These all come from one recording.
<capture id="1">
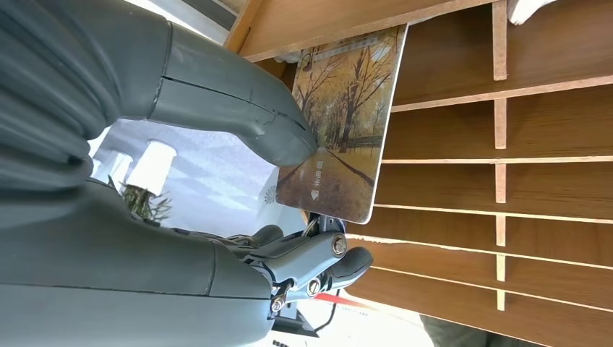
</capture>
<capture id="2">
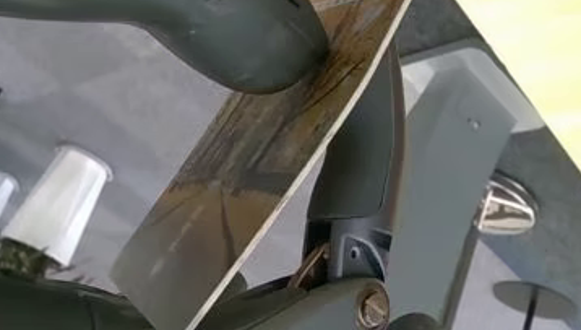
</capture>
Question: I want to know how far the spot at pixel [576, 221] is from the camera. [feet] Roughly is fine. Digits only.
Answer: 6

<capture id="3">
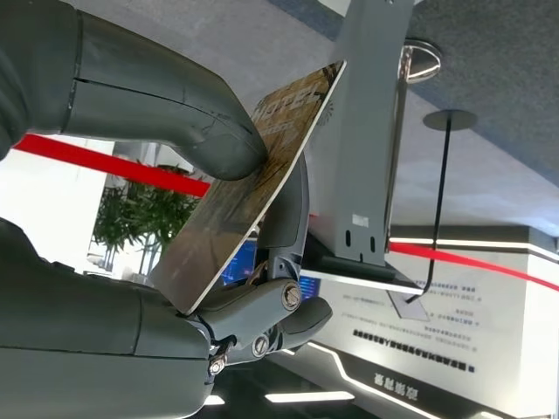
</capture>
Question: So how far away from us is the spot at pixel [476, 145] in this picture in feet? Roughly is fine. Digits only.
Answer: 9

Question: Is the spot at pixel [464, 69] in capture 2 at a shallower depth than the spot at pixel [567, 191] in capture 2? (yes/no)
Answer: yes

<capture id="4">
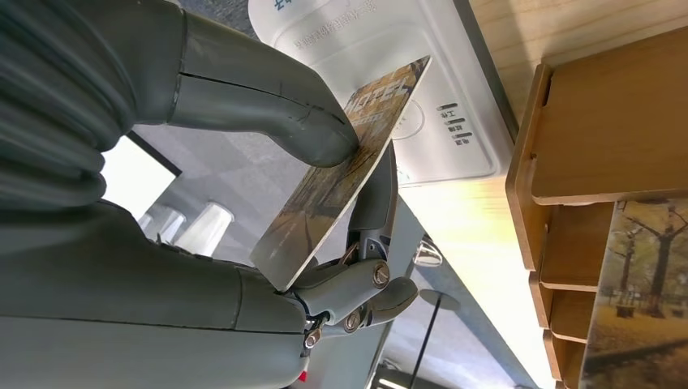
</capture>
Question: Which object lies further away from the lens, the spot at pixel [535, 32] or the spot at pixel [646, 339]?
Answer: spot at pixel [535, 32]

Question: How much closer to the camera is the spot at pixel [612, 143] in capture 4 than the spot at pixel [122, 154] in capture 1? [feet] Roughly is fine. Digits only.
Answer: 11

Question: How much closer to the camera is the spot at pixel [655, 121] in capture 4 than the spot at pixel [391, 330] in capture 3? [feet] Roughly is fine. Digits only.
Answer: 18

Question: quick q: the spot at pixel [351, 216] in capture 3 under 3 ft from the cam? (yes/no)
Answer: no

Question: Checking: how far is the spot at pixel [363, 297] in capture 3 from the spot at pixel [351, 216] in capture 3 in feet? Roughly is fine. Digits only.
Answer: 18

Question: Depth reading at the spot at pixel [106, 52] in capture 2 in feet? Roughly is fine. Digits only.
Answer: 7

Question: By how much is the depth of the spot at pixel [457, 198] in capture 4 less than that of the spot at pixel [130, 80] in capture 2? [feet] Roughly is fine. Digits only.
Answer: 6

